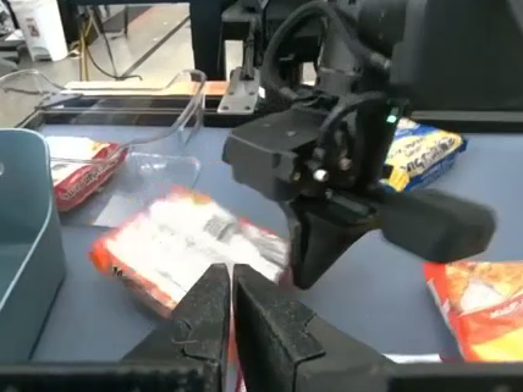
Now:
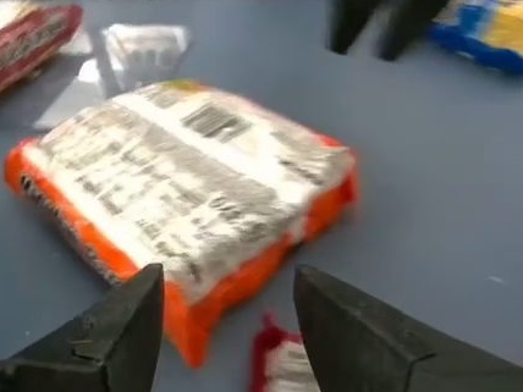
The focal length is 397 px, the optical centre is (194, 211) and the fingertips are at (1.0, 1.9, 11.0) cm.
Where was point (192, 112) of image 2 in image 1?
[204, 222]
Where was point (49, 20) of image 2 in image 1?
[110, 158]
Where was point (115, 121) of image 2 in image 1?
[160, 227]
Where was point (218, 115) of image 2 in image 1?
[219, 223]
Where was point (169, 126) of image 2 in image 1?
[191, 230]
